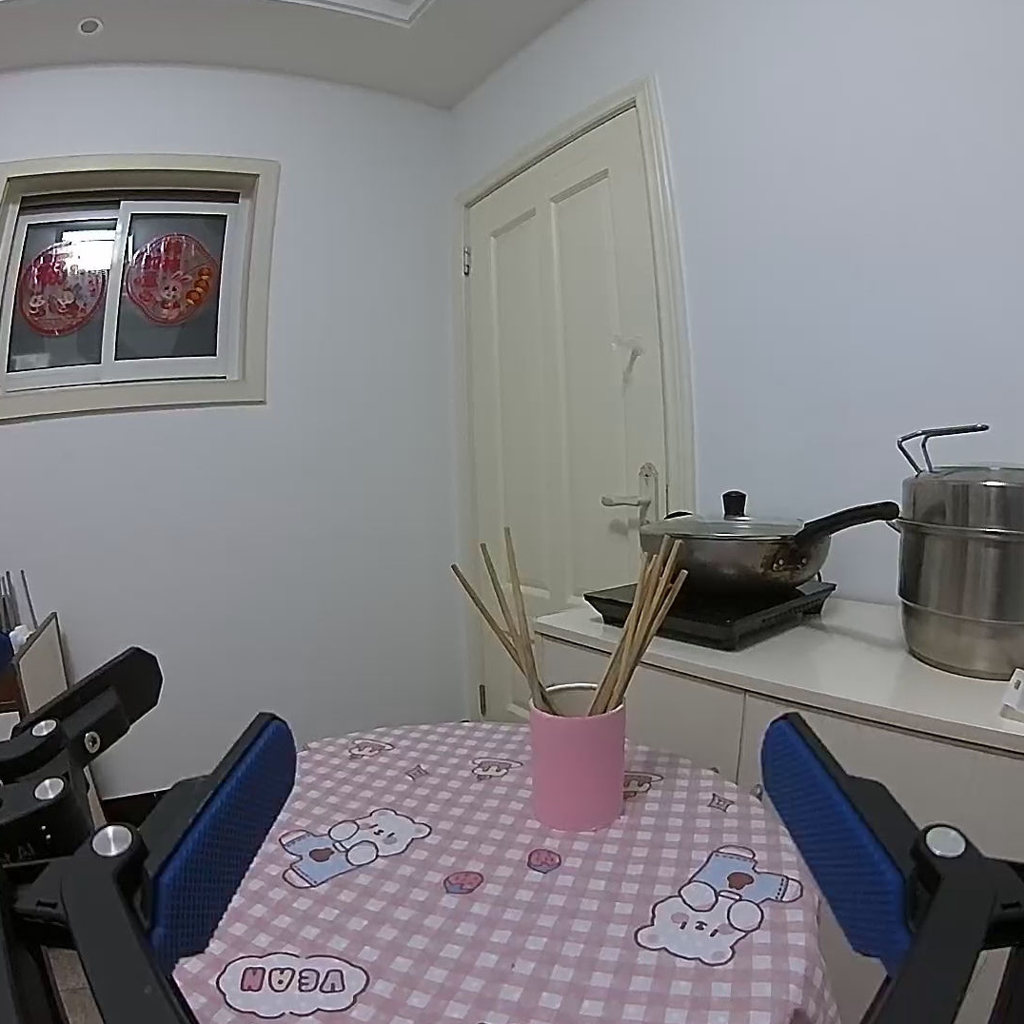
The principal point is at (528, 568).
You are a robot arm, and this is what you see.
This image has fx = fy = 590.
> What is the camera-relative position of the pink cup, in inches, with the axes x right, y down, z forward?
(1.5, 6.2, 17.5)
